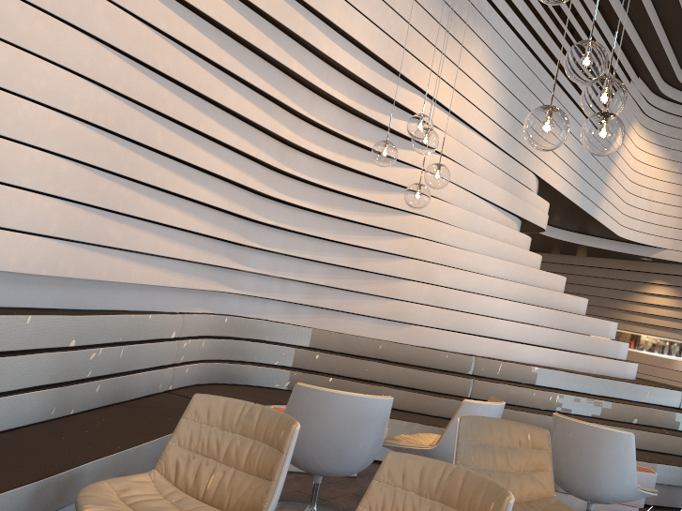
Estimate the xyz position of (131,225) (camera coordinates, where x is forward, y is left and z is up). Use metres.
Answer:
(4.45, 1.10, 0.15)

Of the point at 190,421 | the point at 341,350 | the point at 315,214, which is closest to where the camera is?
the point at 190,421

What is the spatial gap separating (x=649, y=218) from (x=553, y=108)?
37.0 ft

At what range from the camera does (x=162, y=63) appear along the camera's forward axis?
166 inches

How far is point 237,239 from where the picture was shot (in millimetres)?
5757

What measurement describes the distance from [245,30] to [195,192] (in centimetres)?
96

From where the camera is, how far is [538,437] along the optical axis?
13.7 ft

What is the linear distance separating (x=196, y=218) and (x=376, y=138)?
5.93 feet

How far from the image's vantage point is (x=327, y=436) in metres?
4.18

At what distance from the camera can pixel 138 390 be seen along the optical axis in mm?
5003

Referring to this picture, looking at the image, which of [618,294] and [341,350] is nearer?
[341,350]

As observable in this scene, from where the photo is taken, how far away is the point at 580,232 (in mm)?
13723

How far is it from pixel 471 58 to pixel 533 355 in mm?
2647

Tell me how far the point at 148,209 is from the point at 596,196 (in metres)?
8.33

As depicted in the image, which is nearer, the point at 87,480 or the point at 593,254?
the point at 87,480

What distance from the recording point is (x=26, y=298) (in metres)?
3.93

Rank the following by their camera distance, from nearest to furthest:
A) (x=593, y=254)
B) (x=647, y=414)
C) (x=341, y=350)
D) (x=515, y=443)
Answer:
(x=515, y=443)
(x=341, y=350)
(x=647, y=414)
(x=593, y=254)

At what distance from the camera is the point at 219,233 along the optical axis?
5.45 metres

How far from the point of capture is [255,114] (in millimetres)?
5116

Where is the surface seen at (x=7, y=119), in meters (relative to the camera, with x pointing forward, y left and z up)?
(3.41, 1.33, 0.54)

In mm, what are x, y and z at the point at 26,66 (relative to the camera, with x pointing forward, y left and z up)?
(3461, 1265, 758)

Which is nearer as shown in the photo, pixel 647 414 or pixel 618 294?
pixel 647 414

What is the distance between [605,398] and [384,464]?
5.10 meters
